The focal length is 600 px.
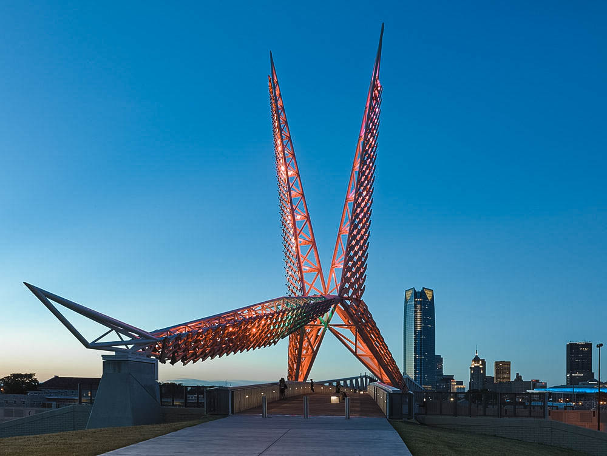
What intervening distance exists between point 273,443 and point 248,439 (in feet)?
2.88

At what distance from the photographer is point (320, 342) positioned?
5116 centimetres

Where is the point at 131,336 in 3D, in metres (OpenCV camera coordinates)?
(-6.55, 4.13, 22.95)

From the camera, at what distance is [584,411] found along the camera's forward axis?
3906 cm

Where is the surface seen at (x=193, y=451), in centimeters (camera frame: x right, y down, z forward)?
(-215, 439, 1186)

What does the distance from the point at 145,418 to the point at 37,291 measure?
5.55 m

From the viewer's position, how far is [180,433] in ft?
48.4

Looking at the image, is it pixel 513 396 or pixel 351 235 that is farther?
pixel 351 235

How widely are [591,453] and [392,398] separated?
7.10 meters

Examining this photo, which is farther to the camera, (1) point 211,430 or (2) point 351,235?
(2) point 351,235

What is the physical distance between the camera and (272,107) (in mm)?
51438

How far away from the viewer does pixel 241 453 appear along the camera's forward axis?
11648 mm

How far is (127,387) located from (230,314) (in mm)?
10941

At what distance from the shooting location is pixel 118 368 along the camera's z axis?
19734mm

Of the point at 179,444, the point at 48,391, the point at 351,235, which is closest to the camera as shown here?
the point at 179,444

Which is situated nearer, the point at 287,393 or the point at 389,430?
the point at 389,430

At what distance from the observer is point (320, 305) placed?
4166 centimetres

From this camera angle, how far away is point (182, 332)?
83.8 ft

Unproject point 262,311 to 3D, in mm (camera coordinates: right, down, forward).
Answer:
(-2252, 4604, 33156)

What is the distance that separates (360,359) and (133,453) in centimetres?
3957

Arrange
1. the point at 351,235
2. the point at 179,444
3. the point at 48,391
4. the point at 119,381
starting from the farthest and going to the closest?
the point at 48,391 → the point at 351,235 → the point at 119,381 → the point at 179,444

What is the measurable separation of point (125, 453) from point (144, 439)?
87.1 inches

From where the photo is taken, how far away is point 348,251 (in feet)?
149
